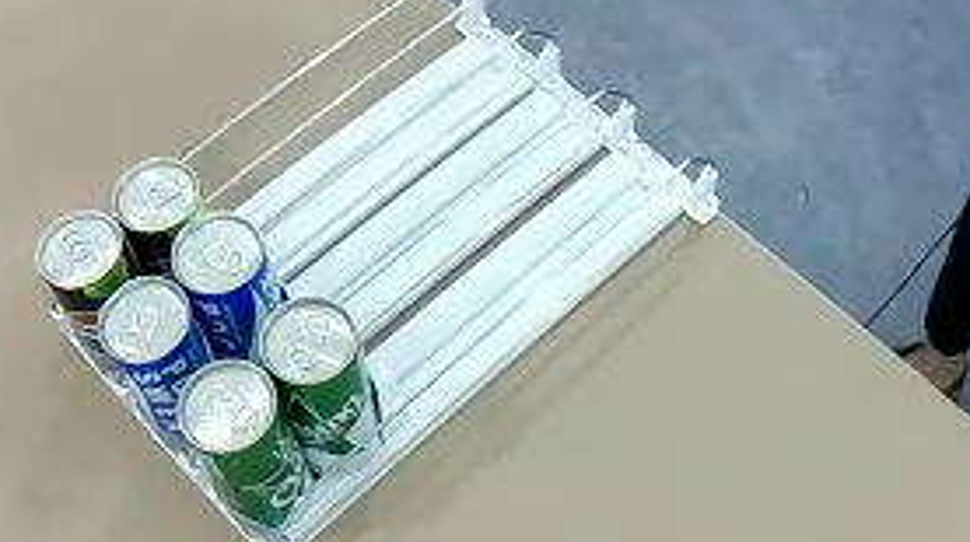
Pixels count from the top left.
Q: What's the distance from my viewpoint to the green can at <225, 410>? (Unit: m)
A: 0.617
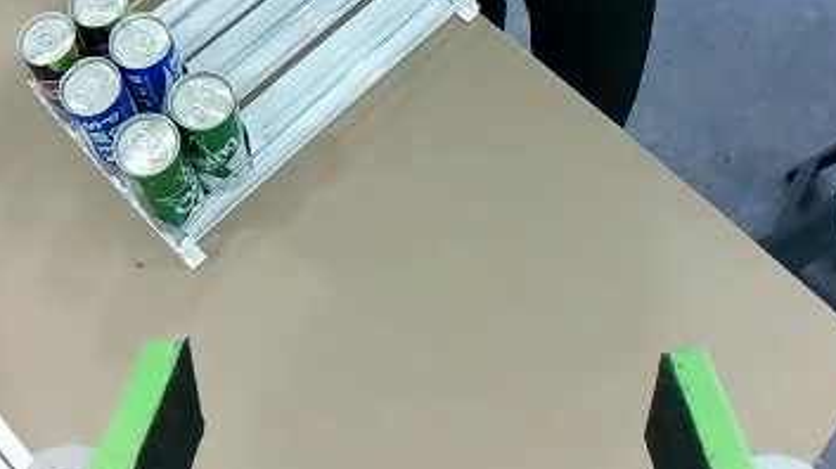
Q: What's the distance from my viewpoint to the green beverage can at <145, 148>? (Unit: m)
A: 0.617
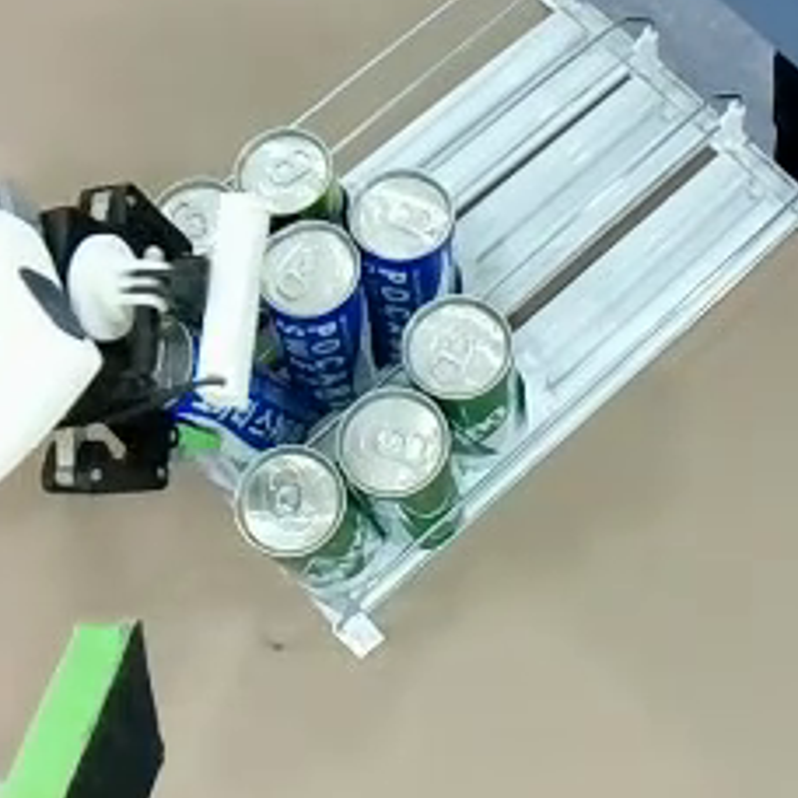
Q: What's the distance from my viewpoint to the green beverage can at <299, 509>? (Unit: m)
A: 0.556
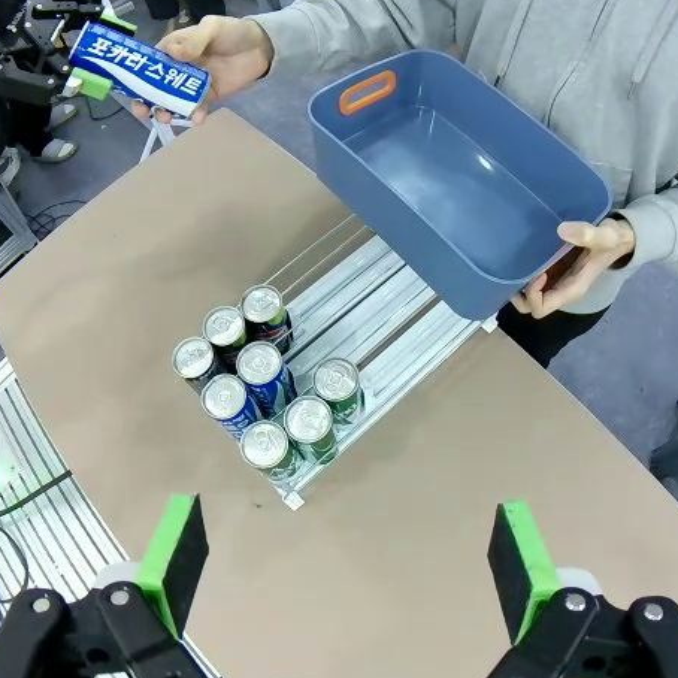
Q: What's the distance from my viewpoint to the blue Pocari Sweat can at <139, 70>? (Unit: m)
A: 0.392
